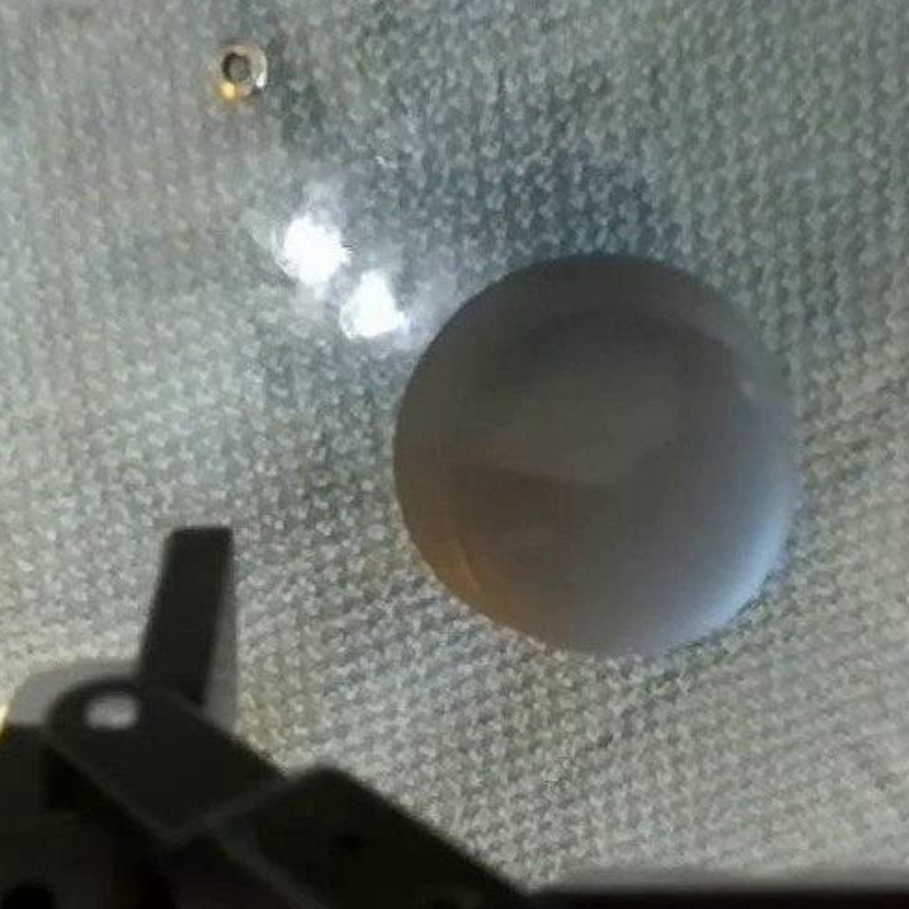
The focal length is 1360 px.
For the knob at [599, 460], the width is 0.06 m.
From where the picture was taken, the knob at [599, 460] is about 0.19 m away.
